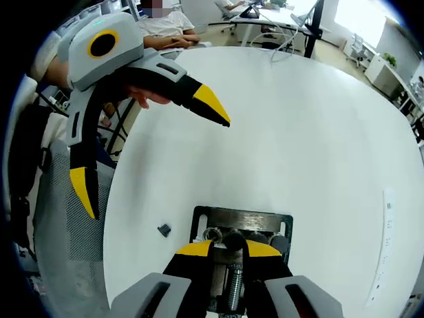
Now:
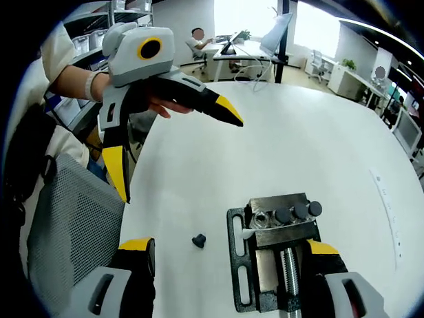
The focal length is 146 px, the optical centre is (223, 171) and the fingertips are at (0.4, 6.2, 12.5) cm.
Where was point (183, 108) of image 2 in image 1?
[161, 98]
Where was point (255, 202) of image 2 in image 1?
[215, 214]
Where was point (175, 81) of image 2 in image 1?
[147, 69]
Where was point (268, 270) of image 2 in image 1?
[214, 281]
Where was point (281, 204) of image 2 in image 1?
[246, 224]
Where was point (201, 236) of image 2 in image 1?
[165, 227]
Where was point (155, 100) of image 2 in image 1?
[133, 89]
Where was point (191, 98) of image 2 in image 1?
[167, 88]
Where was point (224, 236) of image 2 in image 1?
[186, 232]
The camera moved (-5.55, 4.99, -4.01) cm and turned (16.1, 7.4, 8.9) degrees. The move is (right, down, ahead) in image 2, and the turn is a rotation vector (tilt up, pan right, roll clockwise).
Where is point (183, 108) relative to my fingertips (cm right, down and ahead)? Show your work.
In image 1: (161, 98)
Lens distortion: too large to triangulate
Depth by eye ≈ 18.5 cm
Right of the camera ≈ -5.6 cm
Down from the camera ≈ -8.9 cm
Offset = (right, down, depth) − fingertips = (-5.6, -8.9, 18.5) − (0.4, 6.2, 12.5) = (-6.0, -15.1, 6.0) cm
Is that point where the fingertips would close? no
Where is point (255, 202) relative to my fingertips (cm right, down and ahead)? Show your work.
In image 1: (215, 214)
Lens distortion: small
Corrected for the turn = (215, 214) rotated by (-16.1, -7.4, -8.9) degrees = (205, 267)
Disparity in y = 267 − 202 = 65 px
Pixels from centre = 267 − 171 = 96 px
Depth = (focal length × move down − pixels from centre × move ahead) ÷ disparity = (146 × 4.99 − 96 × (-4.01)) ÷ 65 = (728.54 − (-384.96)) ÷ 65 = 1113.5 ÷ 65 = 17.1 cm
Right of the camera = (x − centre x) × depth ÷ focal length = (255 − 223) × 17.1 ÷ 146 = 3.7 cm
Down from the camera = (y − centre y) × depth ÷ focal length = (202 − 171) × 17.1 ÷ 146 = 3.6 cm
Offset = (right, down, depth) − fingertips = (3.7, 3.6, 17.1) − (0.4, 6.2, 12.5) = (3.3, -2.6, 4.6) cm
Is that point where the fingertips would close? no
